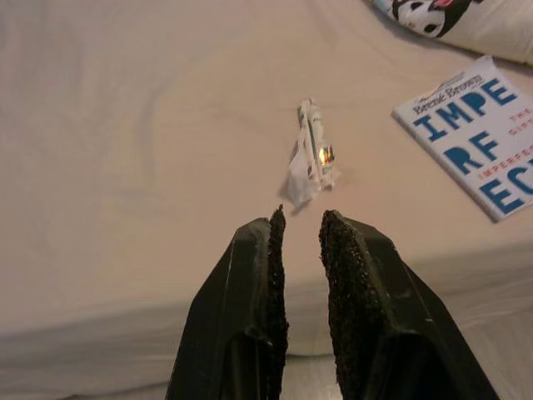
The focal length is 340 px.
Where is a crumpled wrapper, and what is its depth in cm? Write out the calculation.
Location: (310, 153)
Edges: (291, 154), (334, 163)
Span in the image = √((334 − 291)² + (163 − 154)²) = 44 px
Real span ≈ 5.8 cm
Depth = focal length × real span ÷ span in the image = 340 × 5.8 ÷ 44 = 44.8 cm
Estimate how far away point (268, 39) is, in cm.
57.7
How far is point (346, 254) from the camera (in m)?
0.080
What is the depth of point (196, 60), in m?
0.556
